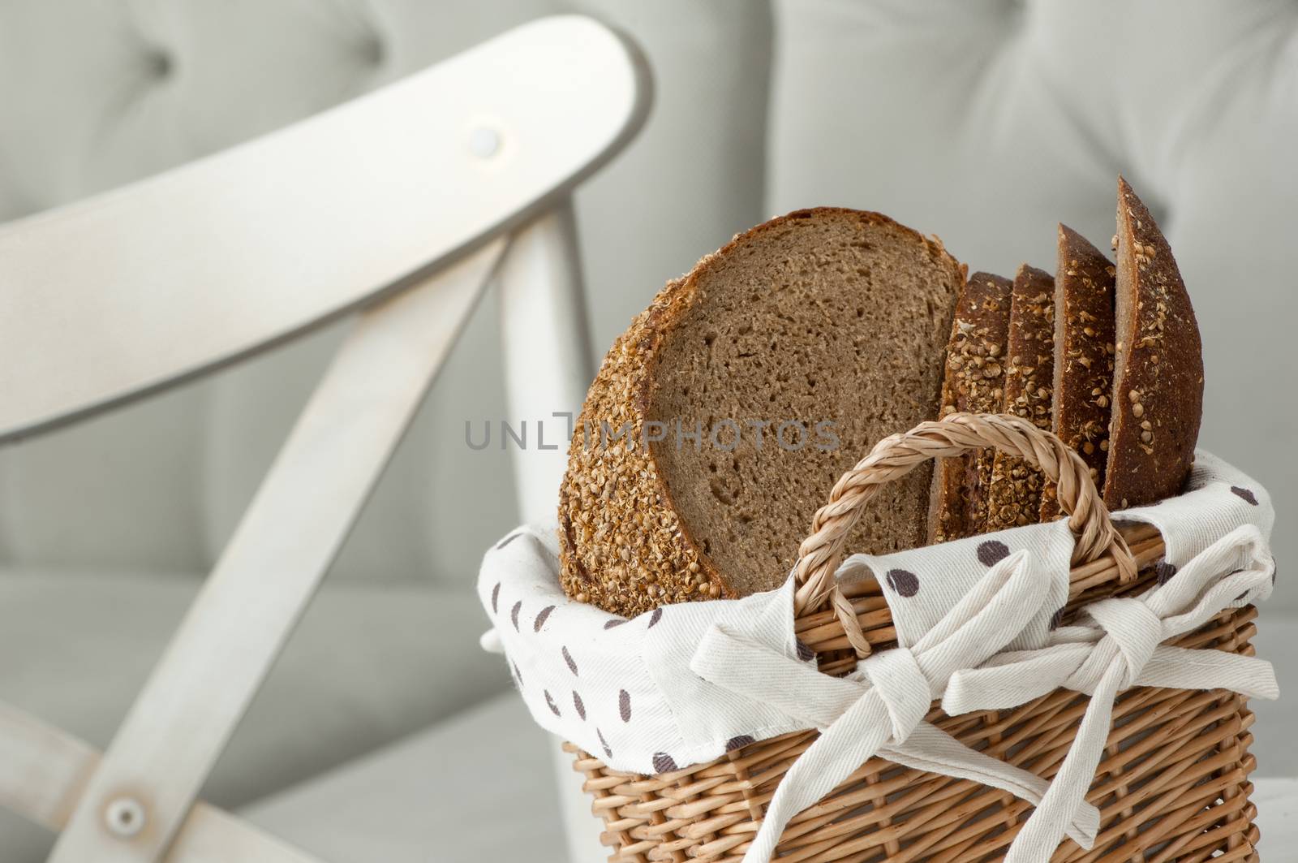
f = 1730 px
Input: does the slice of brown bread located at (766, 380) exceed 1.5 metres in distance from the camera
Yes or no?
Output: No
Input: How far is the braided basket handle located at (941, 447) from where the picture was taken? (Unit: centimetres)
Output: 46.3 centimetres
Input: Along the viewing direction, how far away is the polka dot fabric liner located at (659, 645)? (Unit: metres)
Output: 0.463 metres
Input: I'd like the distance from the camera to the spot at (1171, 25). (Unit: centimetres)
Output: 78.8 centimetres
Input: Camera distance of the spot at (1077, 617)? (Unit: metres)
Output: 0.492 metres
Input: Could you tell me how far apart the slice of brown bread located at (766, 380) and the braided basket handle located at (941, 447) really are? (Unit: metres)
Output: 0.131 metres
